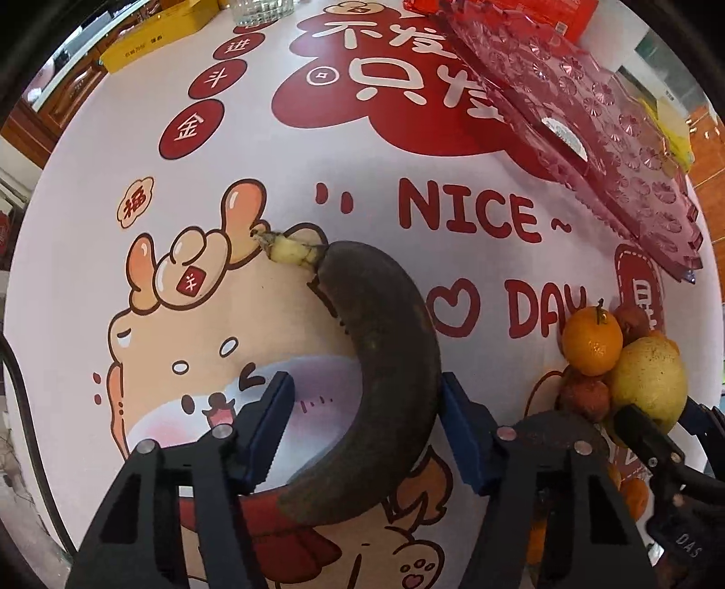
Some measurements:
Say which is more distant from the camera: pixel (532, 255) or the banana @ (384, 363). Pixel (532, 255)
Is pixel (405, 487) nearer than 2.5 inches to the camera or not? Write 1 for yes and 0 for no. 0
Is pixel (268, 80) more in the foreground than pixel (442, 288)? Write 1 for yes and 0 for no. 0
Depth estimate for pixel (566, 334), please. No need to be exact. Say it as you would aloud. Five inches
